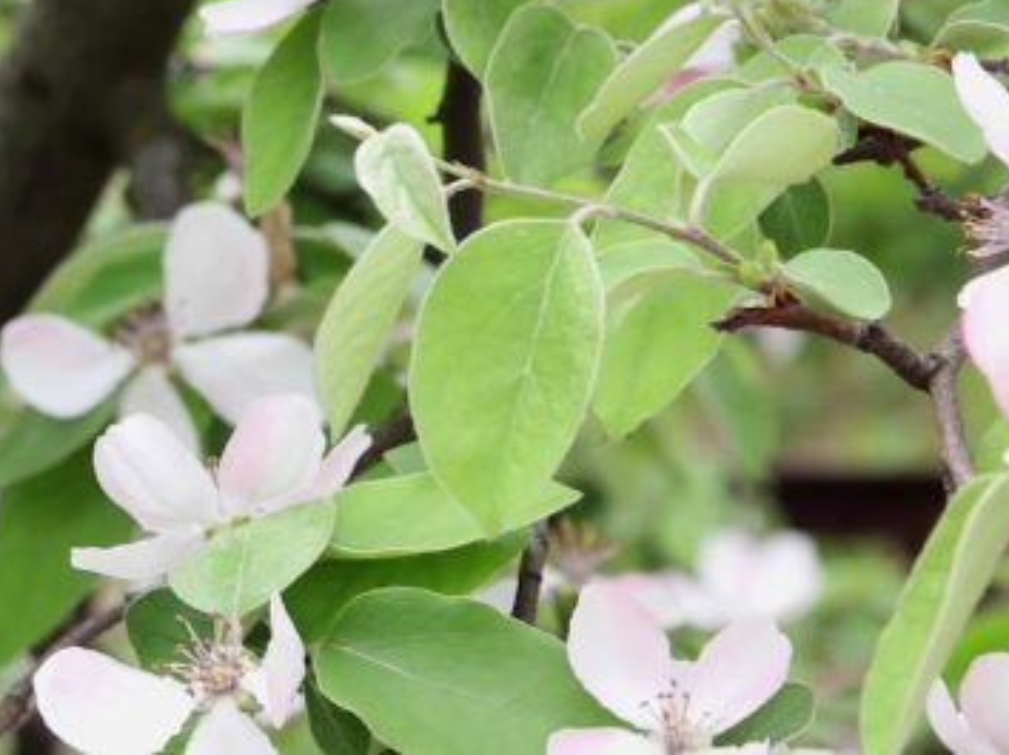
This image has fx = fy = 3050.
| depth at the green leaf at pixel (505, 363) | 16.5 inches |
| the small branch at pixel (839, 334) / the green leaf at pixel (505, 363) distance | 2.2 inches |
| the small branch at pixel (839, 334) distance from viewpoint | 17.5 inches |
